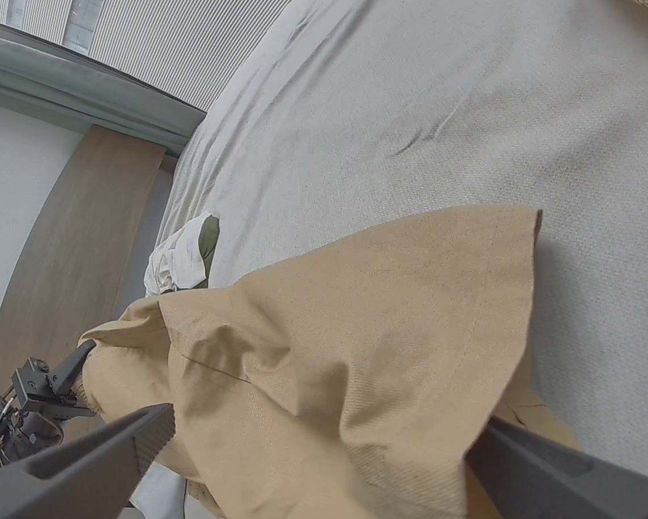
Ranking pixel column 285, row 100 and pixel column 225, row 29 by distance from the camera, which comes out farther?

pixel column 225, row 29

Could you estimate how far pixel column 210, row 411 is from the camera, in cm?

14.7

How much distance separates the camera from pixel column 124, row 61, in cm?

96.9

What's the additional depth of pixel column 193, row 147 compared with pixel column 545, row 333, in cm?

94.5

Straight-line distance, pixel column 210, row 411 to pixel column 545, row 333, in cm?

17.5

